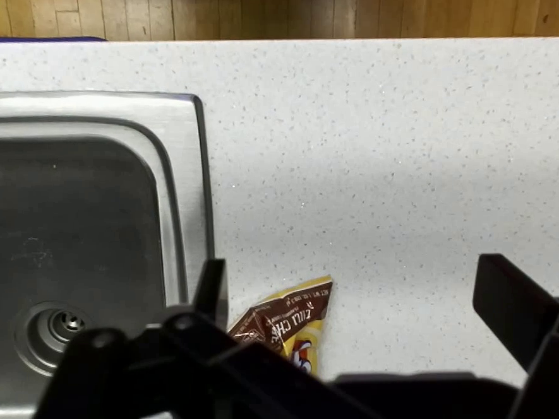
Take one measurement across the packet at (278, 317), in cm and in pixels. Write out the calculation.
Physical span: about 7.7 cm
Edges: (245, 312), (323, 325)
Span in the image = sqrt((323 - 245)^2 + (325 - 312)^2) = 79 px
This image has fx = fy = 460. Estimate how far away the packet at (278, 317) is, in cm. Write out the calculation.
Depth = focal length * physical span / span in the image = 460 * 7.7 / 79 = 44.8 cm
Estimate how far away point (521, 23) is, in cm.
147.6
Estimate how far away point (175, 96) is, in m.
0.39
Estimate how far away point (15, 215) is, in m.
0.56
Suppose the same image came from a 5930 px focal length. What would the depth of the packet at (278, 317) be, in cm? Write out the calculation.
Depth = focal length * physical span / span in the image = 5930 * 7.7 / 79 = 578.0 cm
